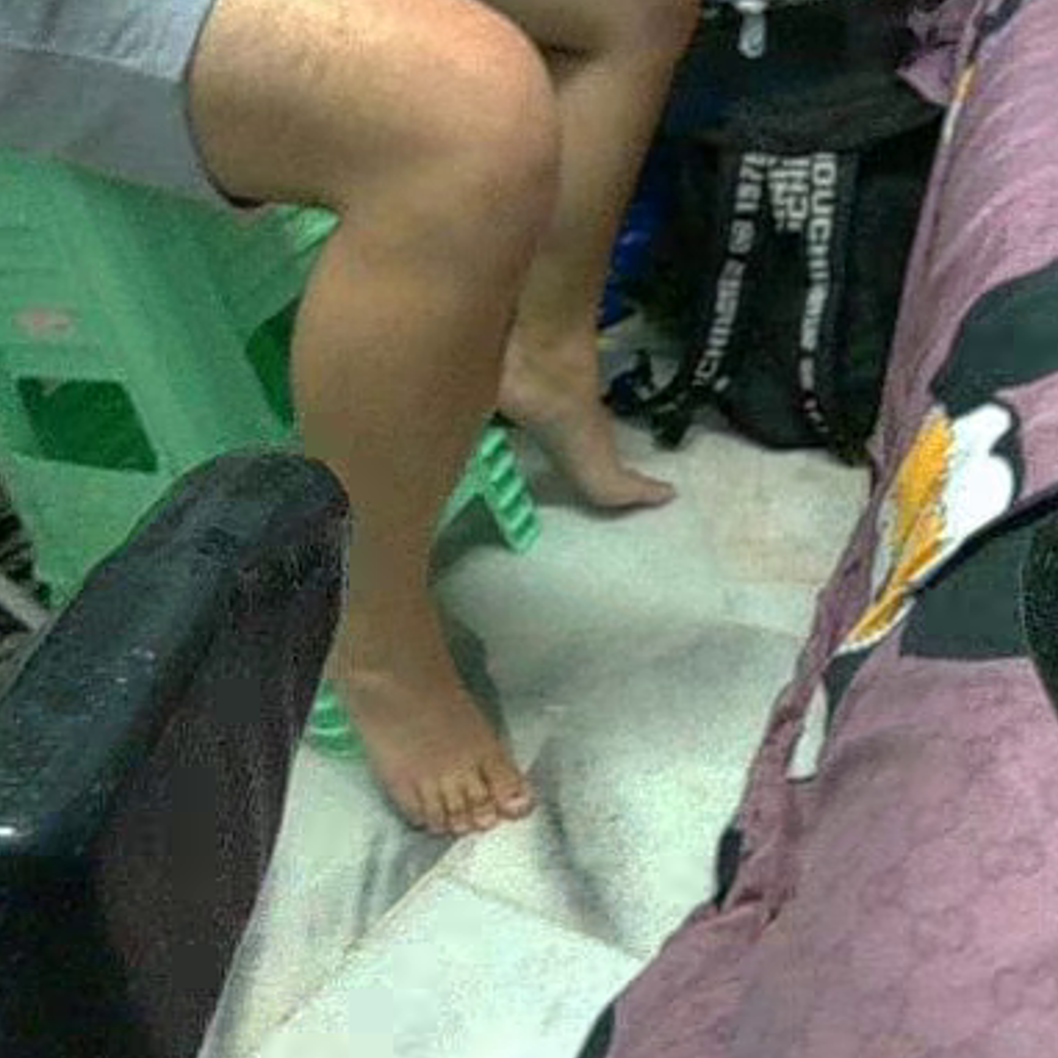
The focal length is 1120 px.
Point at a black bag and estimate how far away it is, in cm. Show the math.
Pixel: (801, 192)
Edges: (738, 428), (813, 90)
Span in the image = sqrt((813 - 738)^2 + (428 - 90)^2) = 346 px
Actual span ≈ 33.2 cm
Depth = focal length * actual span / span in the image = 1120 * 33.2 / 346 = 107.5 cm
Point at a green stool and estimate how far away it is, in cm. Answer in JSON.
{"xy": [112, 319], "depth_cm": 74.8}
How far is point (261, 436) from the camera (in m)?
0.810
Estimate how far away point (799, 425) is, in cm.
109.5
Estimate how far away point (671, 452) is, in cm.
115.6
